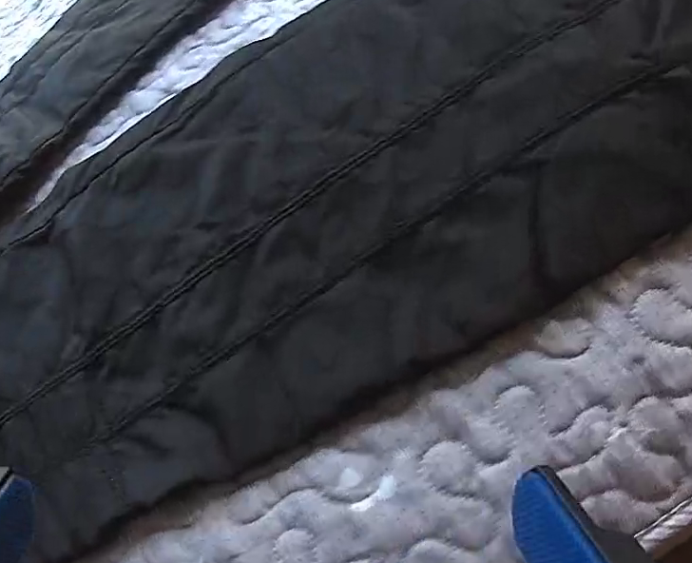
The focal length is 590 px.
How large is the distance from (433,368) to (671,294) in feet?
0.31

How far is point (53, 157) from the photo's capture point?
35.3 cm

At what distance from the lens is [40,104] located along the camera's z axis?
0.38 m

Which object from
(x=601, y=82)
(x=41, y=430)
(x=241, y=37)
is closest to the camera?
(x=601, y=82)

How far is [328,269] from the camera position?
0.24m

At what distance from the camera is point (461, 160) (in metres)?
0.24

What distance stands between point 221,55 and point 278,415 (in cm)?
23.3

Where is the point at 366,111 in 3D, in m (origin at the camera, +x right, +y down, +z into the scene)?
(0.011, -0.080, 0.269)

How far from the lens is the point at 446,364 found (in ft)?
0.70

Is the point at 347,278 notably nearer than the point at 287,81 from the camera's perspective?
Yes

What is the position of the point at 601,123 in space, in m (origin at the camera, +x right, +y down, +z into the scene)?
(0.108, -0.066, 0.222)

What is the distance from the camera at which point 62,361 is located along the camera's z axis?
0.902 feet

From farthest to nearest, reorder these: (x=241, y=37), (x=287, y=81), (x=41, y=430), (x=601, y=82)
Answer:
(x=241, y=37) > (x=287, y=81) > (x=41, y=430) > (x=601, y=82)

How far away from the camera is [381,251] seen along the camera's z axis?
0.772 ft

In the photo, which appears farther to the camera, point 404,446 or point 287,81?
point 287,81

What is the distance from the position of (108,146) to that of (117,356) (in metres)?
0.14

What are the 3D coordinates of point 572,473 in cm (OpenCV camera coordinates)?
(7.8, 6.3, 18.0)

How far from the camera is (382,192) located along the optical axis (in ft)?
0.81

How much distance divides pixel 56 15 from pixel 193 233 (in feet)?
1.32

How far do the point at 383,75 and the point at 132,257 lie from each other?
6.15 inches

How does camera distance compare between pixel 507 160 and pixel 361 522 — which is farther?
pixel 507 160

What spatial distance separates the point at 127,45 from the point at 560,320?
1.101 ft

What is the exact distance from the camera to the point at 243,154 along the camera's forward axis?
286mm
